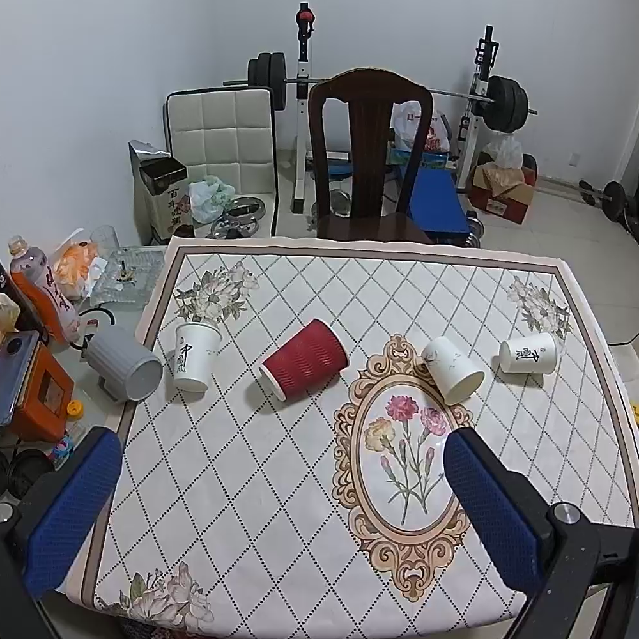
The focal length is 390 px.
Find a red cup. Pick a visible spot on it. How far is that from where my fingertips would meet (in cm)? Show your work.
Where the fingertips would meet: pixel (279, 416), depth ≈ 13.1 cm
Red cup: pixel (310, 358), depth ≈ 53.9 cm
Forward = object depth − fingertip depth = 53.9 − 13.1 = 40.8 cm
Right of the fingertips ≈ 4.2 cm
Down from the fingertips ≈ 2.7 cm
Distance = √(forward² + right² + down²) = √(40.8² + 4.2² + 2.7²) = 41.1 cm
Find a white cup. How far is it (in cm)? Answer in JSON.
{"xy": [456, 376], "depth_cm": 51.1}
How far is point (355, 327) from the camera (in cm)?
65.4
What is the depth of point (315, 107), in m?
1.133
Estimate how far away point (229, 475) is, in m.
0.498
